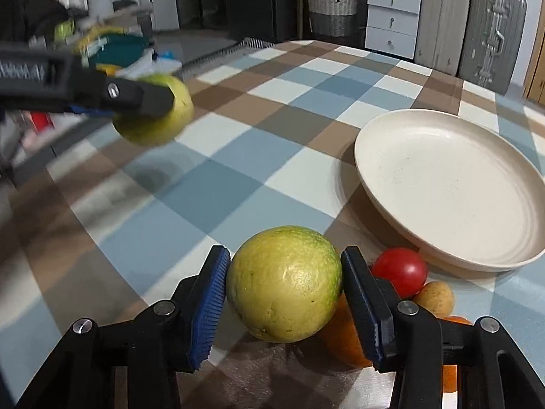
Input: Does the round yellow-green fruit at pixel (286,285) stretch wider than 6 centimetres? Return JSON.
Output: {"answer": false}
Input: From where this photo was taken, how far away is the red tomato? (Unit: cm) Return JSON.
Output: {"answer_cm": 14.0}
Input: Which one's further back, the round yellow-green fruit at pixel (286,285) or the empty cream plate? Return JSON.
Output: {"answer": "empty cream plate"}
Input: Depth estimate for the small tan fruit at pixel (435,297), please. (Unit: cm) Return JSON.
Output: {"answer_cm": 13.0}
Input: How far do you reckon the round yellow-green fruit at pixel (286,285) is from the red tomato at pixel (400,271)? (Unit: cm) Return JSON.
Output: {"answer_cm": 7.8}
